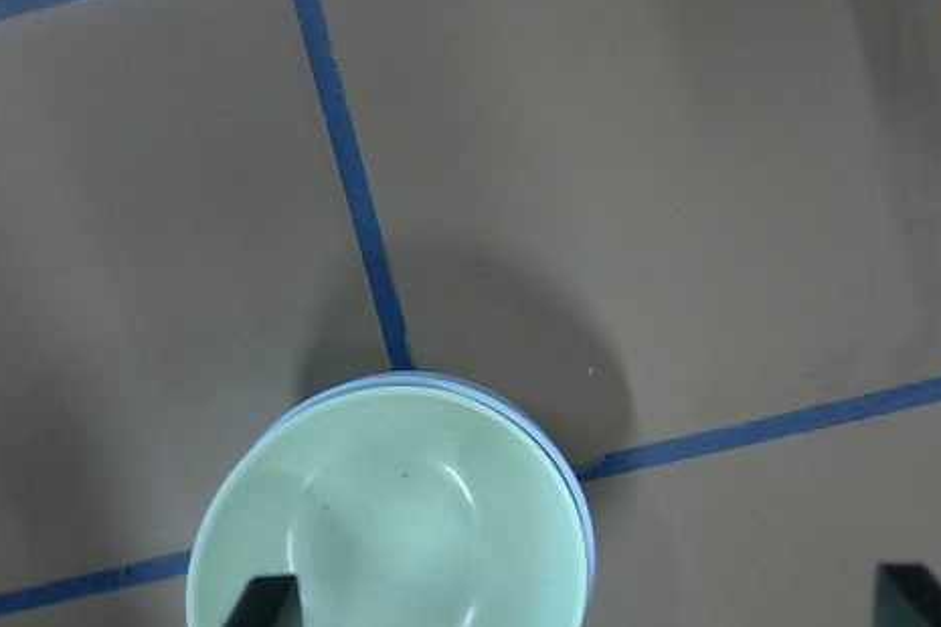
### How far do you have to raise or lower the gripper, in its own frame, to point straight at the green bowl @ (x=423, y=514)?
down: 7.3 centimeters

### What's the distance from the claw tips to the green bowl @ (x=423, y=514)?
23.2 centimeters

